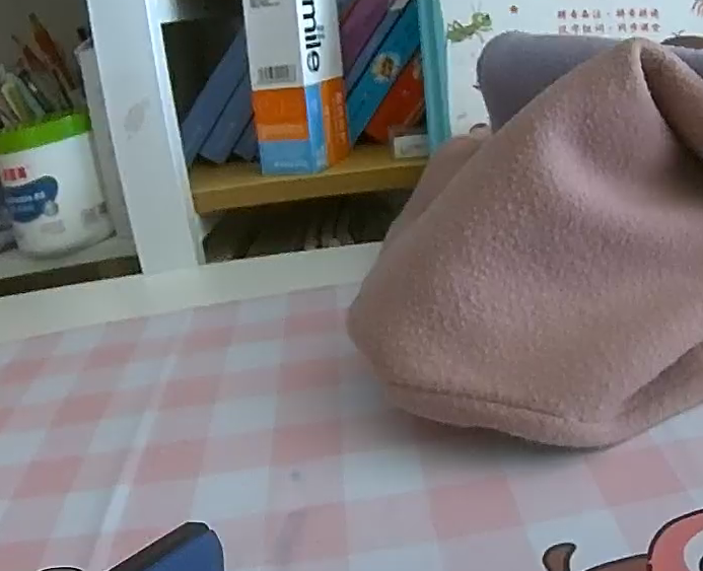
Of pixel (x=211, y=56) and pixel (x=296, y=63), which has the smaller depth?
Pixel (x=296, y=63)
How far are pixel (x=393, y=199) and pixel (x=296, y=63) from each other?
Approximately 4.9 inches
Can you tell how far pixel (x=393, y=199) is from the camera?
Approximately 21.0 inches
